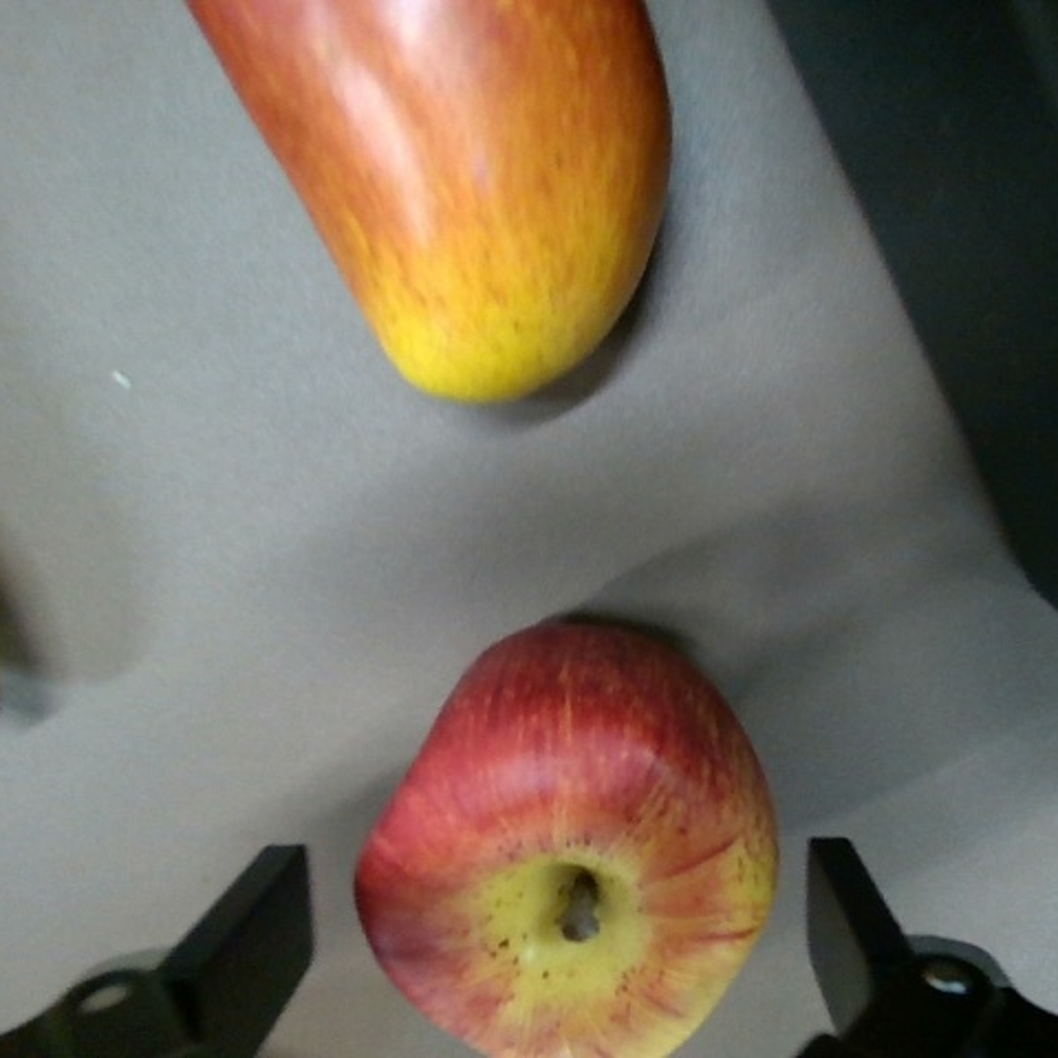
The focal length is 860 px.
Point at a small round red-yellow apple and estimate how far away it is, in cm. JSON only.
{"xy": [569, 862], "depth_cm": 12.9}
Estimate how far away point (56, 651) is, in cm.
18.0
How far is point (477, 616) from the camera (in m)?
0.179
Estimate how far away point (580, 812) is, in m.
0.124
